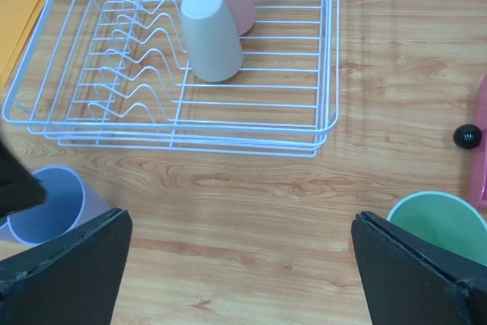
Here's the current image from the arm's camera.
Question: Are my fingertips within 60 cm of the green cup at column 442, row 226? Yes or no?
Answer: yes

